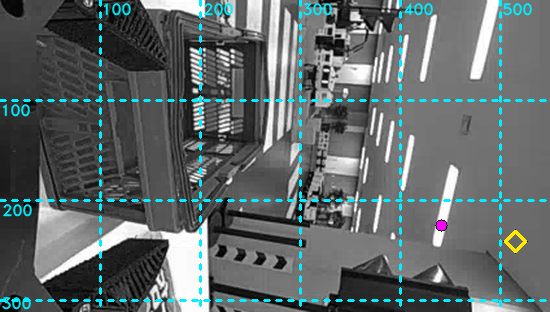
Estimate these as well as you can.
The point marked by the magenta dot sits 3.9 m from the camera.
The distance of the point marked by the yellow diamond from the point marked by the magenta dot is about 1.5 m.
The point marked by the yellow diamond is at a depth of 2.5 m.
